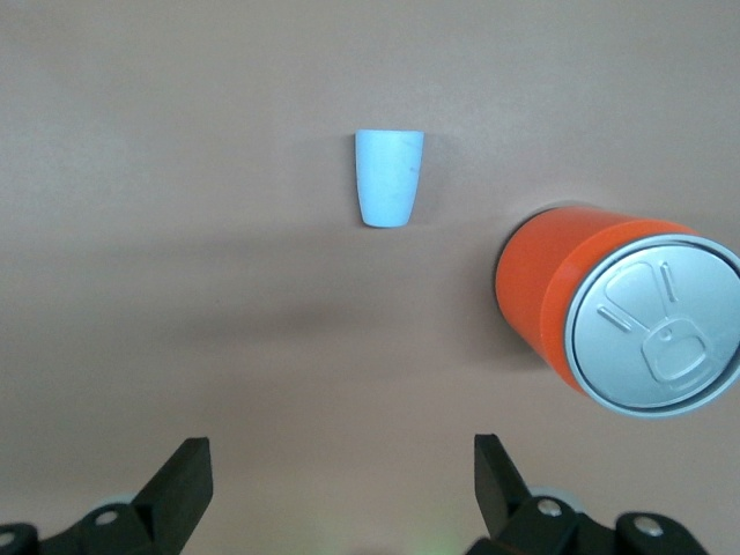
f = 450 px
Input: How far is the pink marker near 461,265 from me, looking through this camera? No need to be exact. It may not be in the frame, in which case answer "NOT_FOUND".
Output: NOT_FOUND
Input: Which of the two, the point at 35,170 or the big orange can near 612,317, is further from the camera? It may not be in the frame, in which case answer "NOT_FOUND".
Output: Looks like the point at 35,170.
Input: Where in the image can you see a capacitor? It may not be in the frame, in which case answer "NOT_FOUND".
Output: NOT_FOUND
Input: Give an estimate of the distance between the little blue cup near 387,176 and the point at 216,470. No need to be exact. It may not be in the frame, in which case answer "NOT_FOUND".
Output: Roughly 48 centimetres in a straight line.
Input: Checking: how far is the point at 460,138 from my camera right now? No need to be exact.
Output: Estimated at 54 centimetres.
